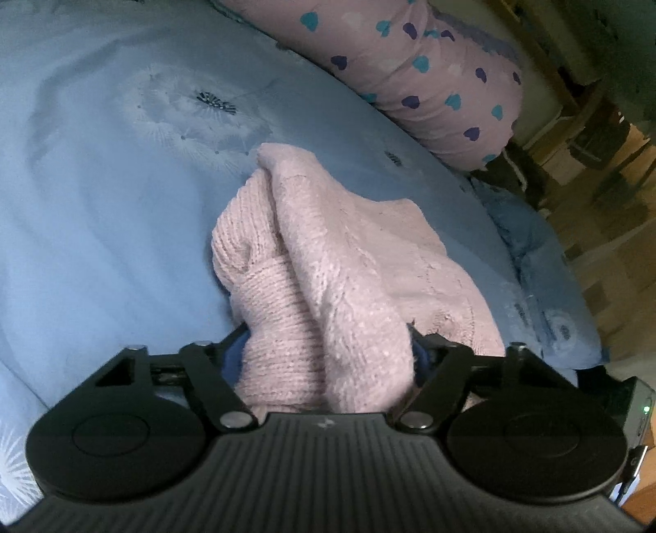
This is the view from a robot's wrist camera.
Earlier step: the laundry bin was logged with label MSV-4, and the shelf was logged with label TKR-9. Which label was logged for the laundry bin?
MSV-4
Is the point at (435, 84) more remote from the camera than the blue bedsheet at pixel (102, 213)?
yes
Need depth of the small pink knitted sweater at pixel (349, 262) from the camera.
12.2 centimeters
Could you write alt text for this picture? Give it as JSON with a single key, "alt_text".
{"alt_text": "A black gripper at a crumpled pink knit garment on a blue bedsheet, with a heart-patterned pillow behind"}
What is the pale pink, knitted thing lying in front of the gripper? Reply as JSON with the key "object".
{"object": "a bunched-up knitted garment, probably a sweater"}
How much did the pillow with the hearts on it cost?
The photo doesn't show what the pillow cost, so I can't tell.
